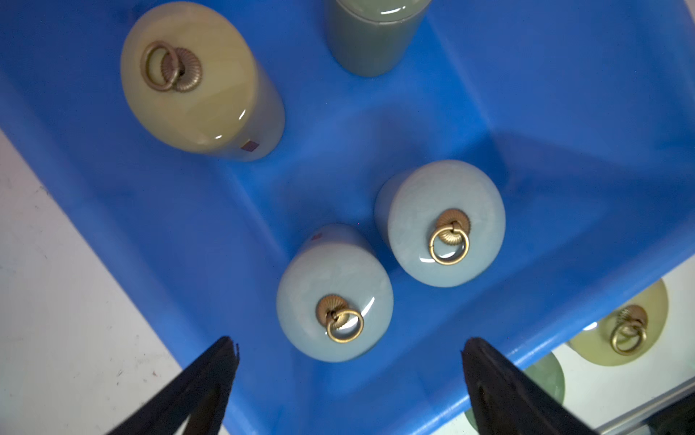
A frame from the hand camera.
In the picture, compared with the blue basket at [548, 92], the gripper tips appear lower.
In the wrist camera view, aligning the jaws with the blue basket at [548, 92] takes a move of 14.5 cm to the right and 8.2 cm up.
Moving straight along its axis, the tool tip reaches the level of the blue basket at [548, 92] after 13.2 cm.
